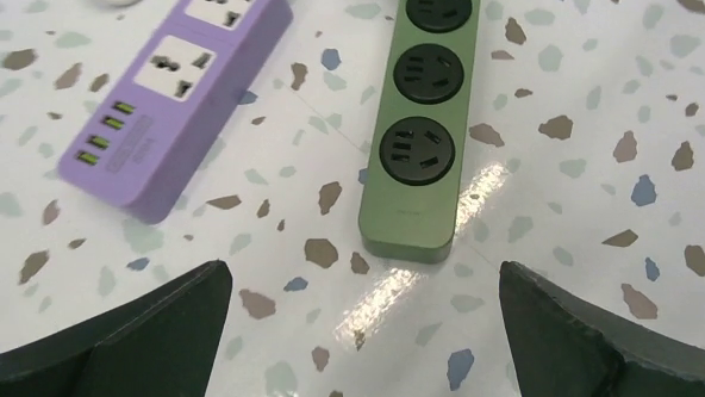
What depth does the camera see the green power strip located at (409, 209) at?

Around 21.7 centimetres.

Is the green power strip located at (409, 209) located at the right of the gripper, in this picture?

Yes.

does the gripper need to shift left to line up with the purple power strip located at (147, 140)

Yes.

